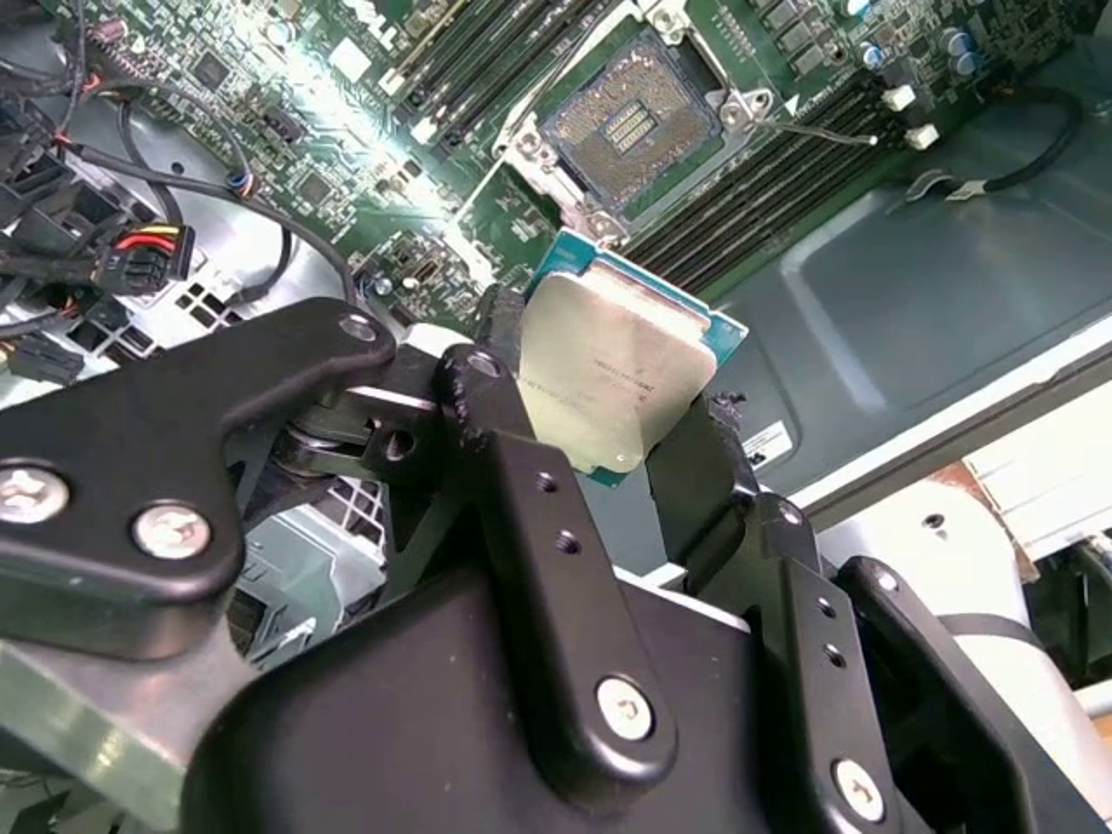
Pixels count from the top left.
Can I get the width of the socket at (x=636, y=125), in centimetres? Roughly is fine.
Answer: 6 cm.
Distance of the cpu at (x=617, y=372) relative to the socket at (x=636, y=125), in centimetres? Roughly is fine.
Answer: 18 cm.
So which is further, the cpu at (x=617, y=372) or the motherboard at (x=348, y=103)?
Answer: The motherboard.
